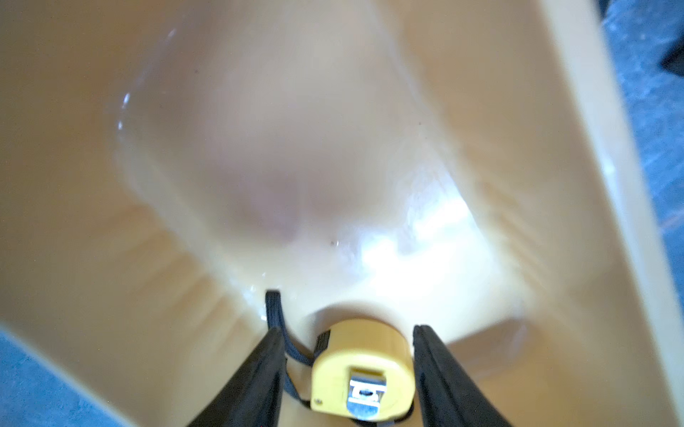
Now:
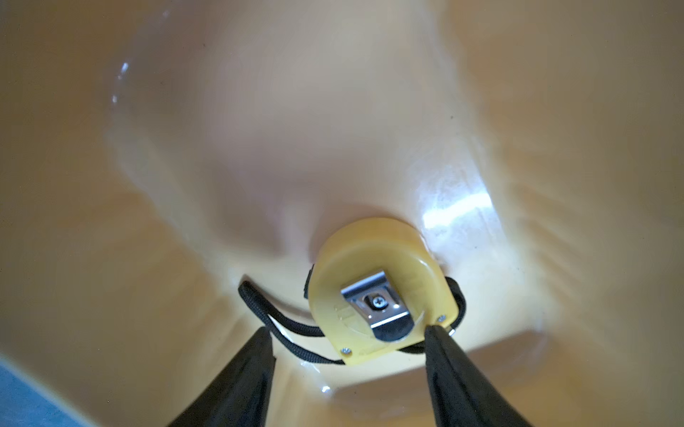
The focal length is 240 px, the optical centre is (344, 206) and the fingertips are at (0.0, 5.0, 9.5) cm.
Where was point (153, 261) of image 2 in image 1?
[158, 265]
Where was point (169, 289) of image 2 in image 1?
[174, 290]
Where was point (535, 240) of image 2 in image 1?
[506, 233]
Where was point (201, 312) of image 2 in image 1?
[202, 312]
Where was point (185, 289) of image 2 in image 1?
[189, 290]
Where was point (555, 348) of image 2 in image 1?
[535, 333]
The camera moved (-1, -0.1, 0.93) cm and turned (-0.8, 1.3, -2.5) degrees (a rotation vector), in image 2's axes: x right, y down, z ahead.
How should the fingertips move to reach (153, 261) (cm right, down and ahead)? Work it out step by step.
Same point in image 1: (158, 265)
Lens distortion: small
Without the rotation = (158, 265) rotated by (0.8, -1.3, 2.5) degrees = (147, 254)
Shift in y = 254 − 261 = -7 px, too small to triangulate
Estimated depth ≈ 10.6 cm
Right of the camera = (x − centre x) × depth / focal length = (153 − 344) × 10.6 / 240 = -8.4 cm
Down from the camera = (y − centre y) × depth / focal length = (261 − 206) × 10.6 / 240 = 2.4 cm
Offset = (right, down, depth) − fingertips = (-8.4, 2.4, 10.6) − (0.0, 5.0, 9.5) = (-8.4, -2.6, 1.1) cm
Between the fingers? no
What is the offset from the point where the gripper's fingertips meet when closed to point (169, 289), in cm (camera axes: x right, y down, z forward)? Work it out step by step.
Same point in image 1: (174, 290)
Lens distortion: small
Without the rotation = (174, 290) rotated by (0.8, -1.3, 2.5) degrees = (163, 280)
Shift in y = 280 − 289 = -9 px, too small to triangulate
Estimated depth ≈ 10.8 cm
Right of the camera ≈ -7.9 cm
Down from the camera ≈ 3.5 cm
Offset = (right, down, depth) − fingertips = (-7.9, 3.5, 10.8) − (0.0, 5.0, 9.5) = (-7.9, -1.5, 1.3) cm
Between the fingers? no
